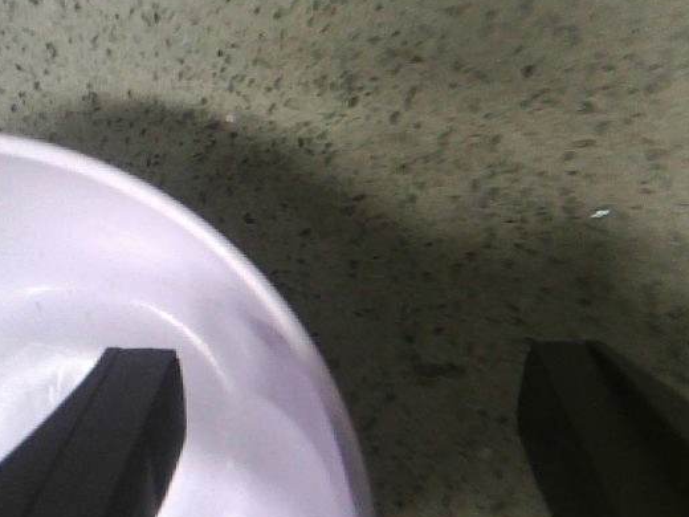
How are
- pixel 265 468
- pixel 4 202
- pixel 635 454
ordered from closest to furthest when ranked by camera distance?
1. pixel 635 454
2. pixel 4 202
3. pixel 265 468

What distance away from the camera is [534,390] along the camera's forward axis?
0.106 meters

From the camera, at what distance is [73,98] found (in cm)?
15.6

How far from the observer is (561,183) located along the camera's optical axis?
15.4 cm

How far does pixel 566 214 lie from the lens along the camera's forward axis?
6.08 inches

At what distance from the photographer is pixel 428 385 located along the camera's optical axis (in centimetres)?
15.8

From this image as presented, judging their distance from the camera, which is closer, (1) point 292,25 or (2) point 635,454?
(2) point 635,454

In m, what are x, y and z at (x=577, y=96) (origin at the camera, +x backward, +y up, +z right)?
(-0.153, 0.038, 0.055)

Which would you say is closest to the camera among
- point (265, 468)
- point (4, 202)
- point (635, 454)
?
point (635, 454)

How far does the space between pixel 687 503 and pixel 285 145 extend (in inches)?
4.30

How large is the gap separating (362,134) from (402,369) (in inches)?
2.23

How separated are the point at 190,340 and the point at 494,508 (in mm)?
82

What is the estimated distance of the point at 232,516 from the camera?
148mm

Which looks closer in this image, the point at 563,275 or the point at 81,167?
the point at 81,167

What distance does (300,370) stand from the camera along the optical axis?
0.345ft

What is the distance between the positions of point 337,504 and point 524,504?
6.2 cm

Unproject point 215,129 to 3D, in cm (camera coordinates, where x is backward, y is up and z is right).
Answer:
(-15.5, 3.1, -3.1)

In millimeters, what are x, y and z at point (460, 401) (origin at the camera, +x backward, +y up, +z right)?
(-158, -34, 27)

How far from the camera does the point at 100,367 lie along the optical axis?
102mm

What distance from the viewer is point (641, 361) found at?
0.512ft

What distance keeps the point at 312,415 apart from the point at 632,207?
0.298 ft

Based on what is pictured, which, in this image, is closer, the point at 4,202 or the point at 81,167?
the point at 81,167
